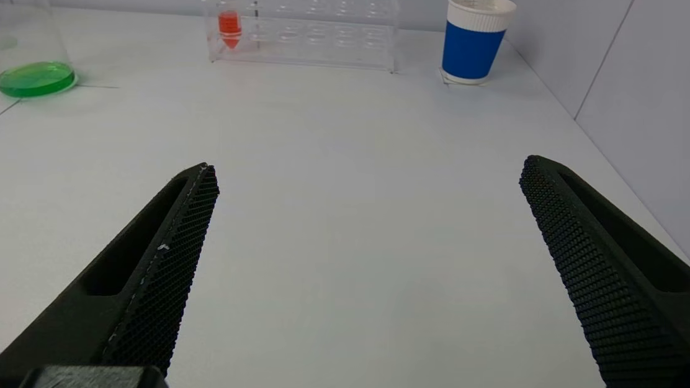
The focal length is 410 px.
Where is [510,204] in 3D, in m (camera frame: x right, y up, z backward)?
(0.135, -0.009, -0.332)

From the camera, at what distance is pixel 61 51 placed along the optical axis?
0.424 meters

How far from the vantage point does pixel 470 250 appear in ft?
0.950

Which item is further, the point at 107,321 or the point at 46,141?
the point at 46,141

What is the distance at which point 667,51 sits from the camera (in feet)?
1.077

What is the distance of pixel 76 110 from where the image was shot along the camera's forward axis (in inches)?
15.80

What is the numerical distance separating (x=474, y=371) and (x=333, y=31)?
0.504m

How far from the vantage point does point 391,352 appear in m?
0.226

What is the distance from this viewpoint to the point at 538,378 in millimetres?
220

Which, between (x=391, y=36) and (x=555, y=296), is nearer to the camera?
(x=555, y=296)

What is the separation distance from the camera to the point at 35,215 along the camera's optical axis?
28.7cm

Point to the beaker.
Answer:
(19, 35)

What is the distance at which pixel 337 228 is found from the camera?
0.975 feet

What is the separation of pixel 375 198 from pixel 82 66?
16.07 inches

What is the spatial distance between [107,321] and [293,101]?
39.0 centimetres

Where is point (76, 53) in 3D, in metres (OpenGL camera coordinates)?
(-0.346, 0.181, -0.508)

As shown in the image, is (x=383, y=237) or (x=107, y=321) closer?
(x=107, y=321)

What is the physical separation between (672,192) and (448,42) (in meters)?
0.280
